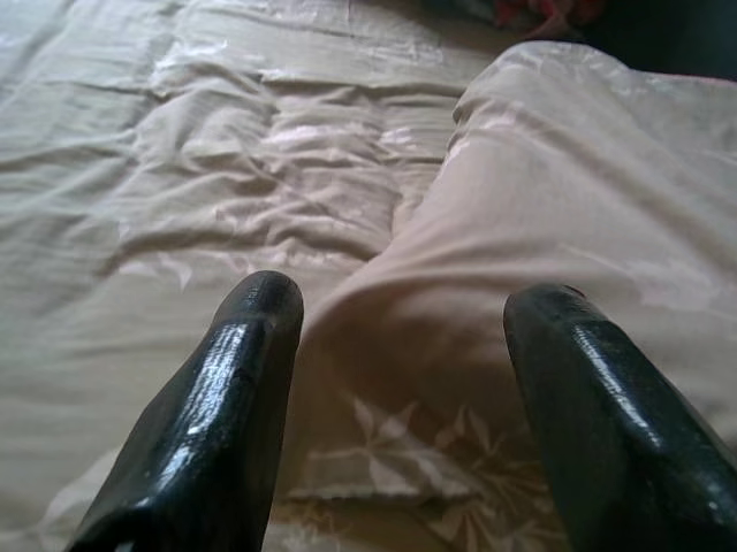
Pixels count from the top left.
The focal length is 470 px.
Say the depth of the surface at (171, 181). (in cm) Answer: 44.3 centimetres.
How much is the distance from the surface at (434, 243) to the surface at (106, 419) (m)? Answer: I get 0.232 metres.
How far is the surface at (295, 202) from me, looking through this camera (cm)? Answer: The camera is 45.7 centimetres from the surface at (295, 202).
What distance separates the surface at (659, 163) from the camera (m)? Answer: 0.406 metres or so.
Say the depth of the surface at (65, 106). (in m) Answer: Around 0.492 metres.
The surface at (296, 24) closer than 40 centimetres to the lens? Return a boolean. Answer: False
